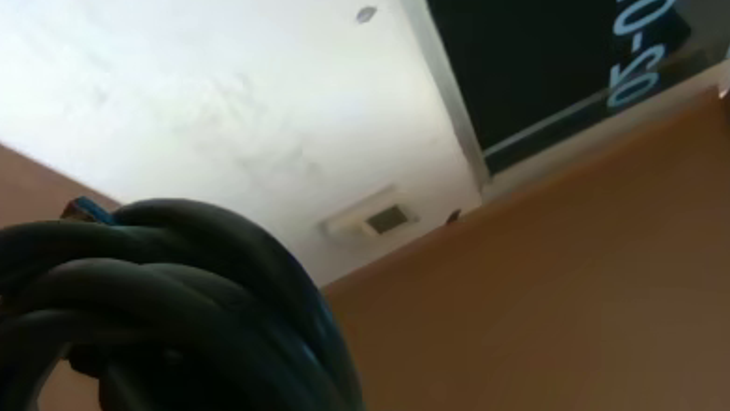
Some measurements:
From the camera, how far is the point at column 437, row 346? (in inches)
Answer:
39 inches.
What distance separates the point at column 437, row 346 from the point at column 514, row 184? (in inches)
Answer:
12 inches.
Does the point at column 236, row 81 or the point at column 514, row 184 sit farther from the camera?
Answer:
The point at column 514, row 184.
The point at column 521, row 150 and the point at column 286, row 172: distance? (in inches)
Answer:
18 inches.
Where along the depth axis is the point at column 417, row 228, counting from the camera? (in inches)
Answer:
40 inches.
